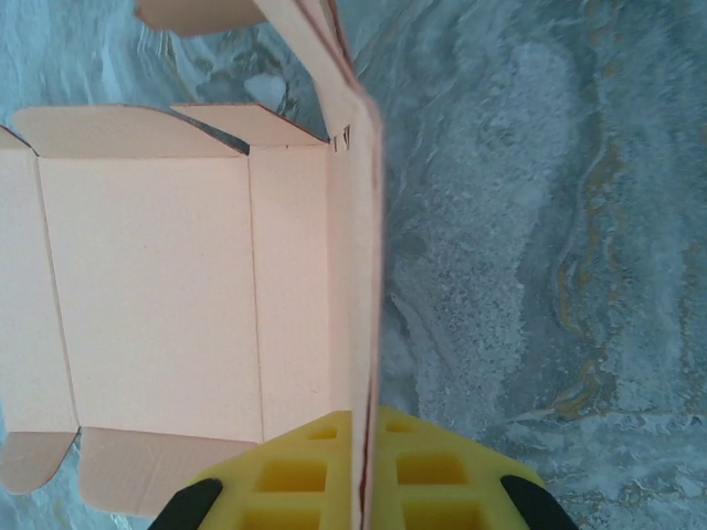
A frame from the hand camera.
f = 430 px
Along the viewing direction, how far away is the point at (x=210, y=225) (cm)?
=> Its depth is about 19.1 cm.
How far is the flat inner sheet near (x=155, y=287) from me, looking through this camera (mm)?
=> Roughly 200 mm.
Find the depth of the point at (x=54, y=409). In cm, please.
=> Roughly 21.8 cm from the viewpoint.
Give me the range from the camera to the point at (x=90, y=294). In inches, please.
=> Looks like 8.0 in.
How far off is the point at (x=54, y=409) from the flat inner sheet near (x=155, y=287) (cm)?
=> 8.9 cm
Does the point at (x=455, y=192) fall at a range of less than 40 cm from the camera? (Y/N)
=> Y
